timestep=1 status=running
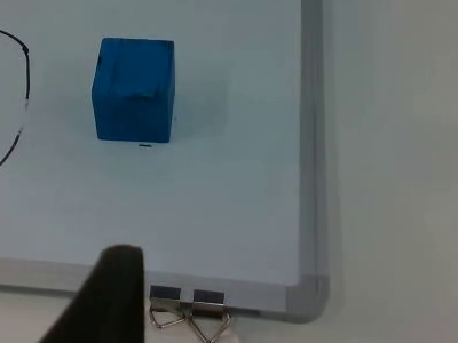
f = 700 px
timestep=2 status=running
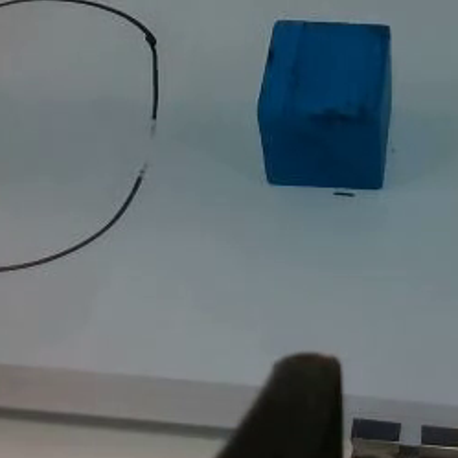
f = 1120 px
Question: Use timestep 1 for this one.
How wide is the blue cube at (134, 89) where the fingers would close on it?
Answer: 5.4 centimeters

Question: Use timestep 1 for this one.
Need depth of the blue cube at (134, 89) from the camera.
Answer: 44.2 centimeters

